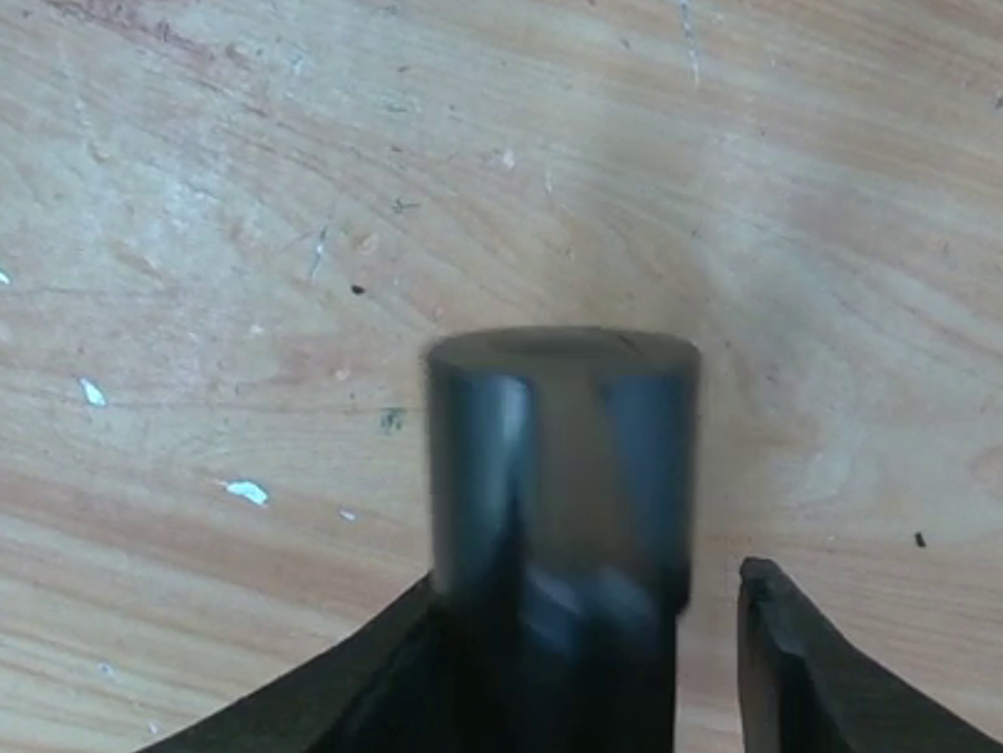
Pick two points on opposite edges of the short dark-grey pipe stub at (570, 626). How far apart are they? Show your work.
True size ≈ 2.5 cm
Edge pixels: (448, 626), (676, 626)
Size in pixels = 676 - 448 = 228 px
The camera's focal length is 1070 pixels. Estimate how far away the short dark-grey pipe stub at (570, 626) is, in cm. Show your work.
Distance from the camera = focal length · true size / size in pixels = 1070 · 2.5 / 228 = 11.7 cm
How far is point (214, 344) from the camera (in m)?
0.157
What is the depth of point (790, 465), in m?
0.171
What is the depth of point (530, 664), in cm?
11.5
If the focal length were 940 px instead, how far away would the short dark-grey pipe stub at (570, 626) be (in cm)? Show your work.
Distance from the camera = focal length · true size / size in pixels = 940 · 2.5 / 228 = 10.3 cm
